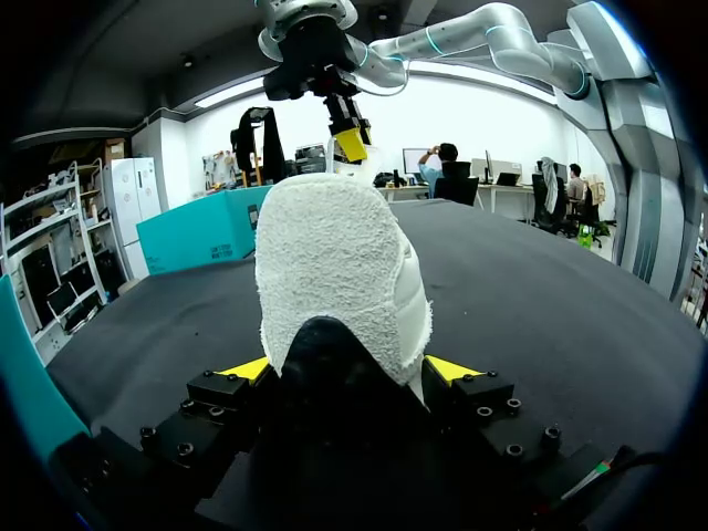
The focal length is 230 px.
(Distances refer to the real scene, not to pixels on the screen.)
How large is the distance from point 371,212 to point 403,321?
0.04m

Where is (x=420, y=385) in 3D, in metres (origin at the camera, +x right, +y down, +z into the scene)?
(0.031, 0.051, 0.093)

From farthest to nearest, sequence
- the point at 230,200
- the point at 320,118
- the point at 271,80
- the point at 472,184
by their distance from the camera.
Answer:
the point at 320,118
the point at 472,184
the point at 230,200
the point at 271,80

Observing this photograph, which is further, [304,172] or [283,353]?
[304,172]

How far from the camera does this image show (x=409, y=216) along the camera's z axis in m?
0.63

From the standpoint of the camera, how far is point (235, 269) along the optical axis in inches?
14.66

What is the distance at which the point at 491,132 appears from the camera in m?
2.65

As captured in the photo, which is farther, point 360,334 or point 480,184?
point 480,184

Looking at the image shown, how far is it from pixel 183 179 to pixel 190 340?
12.555ft

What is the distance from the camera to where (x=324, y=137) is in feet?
9.12

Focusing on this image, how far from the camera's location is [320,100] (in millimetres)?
2581

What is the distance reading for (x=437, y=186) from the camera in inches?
76.68

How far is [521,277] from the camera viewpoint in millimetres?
223

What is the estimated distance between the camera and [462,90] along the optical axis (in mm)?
2427

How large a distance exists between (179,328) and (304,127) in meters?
3.26

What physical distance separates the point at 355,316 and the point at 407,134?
336.4 cm

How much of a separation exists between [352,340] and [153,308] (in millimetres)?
353

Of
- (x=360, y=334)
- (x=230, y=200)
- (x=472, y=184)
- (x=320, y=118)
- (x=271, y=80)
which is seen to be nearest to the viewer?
(x=360, y=334)

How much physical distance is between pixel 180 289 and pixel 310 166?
98.76 inches

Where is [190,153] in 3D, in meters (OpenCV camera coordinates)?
(-2.590, -1.901, 2.743)

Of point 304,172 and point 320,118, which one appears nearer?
point 304,172

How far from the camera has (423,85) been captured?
2.46m

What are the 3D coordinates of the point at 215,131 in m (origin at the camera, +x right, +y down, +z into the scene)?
(-2.102, -2.157, 2.663)
